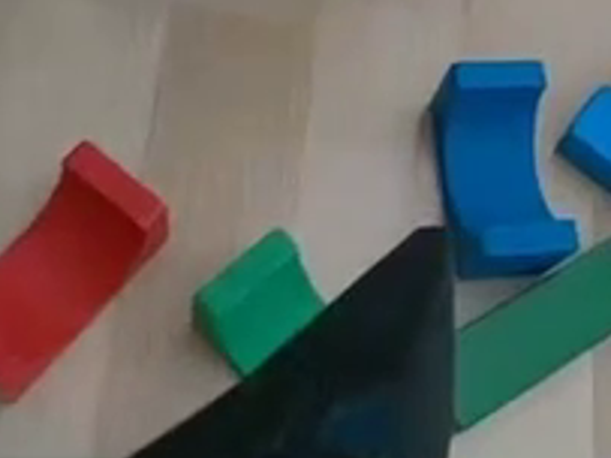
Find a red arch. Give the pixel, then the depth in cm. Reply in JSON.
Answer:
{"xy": [40, 278], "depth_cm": 26.4}

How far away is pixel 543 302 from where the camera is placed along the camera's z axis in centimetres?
28.3

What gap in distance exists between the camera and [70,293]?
0.268 meters

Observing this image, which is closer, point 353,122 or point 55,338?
point 55,338

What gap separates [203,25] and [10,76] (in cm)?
5.9

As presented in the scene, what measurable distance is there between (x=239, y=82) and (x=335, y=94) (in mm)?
30

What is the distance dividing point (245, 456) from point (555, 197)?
261mm

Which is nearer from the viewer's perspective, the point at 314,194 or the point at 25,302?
the point at 25,302

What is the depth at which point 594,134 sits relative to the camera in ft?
0.986

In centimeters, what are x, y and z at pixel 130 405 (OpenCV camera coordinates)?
(-4.5, 4.6, 27.9)

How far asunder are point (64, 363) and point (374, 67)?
12.8cm

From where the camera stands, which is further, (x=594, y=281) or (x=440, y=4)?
(x=440, y=4)

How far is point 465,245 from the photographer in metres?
0.287

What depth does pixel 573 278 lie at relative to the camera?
0.286m

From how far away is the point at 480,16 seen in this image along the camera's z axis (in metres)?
0.326

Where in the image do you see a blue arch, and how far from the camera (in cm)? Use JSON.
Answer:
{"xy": [492, 161], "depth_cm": 29.6}

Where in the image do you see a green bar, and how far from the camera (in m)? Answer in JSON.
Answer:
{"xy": [552, 329], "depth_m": 0.281}

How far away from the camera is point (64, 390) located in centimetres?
27.8

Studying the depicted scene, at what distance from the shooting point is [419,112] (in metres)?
0.313

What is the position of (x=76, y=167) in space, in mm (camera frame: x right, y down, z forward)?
(-58, -17, 266)
